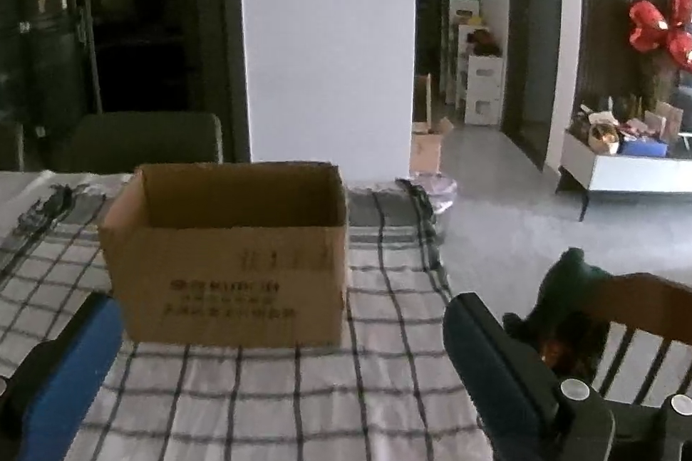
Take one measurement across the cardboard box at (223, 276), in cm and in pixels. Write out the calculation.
True span ~ 20.0 cm
Edge pixels: (223, 164), (223, 345)
Span in pixels = 345 - 164 = 181 px
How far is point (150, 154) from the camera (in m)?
0.91
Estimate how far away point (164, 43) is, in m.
1.70
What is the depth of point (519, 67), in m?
3.01
